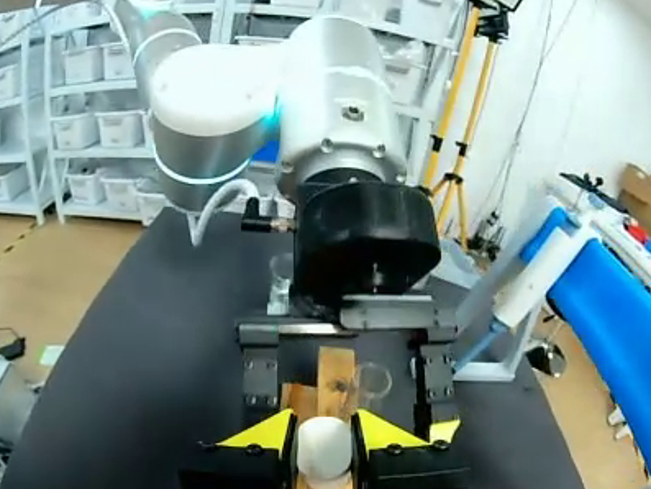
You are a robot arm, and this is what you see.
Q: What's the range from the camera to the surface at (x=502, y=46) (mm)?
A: 1897 mm
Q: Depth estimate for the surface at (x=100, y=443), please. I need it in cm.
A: 26.2 cm
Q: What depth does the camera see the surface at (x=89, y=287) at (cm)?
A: 149.4 cm
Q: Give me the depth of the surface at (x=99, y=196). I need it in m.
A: 1.967 m
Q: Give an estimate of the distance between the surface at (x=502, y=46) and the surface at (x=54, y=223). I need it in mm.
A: 3379 mm
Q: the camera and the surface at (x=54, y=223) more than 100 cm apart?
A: Yes
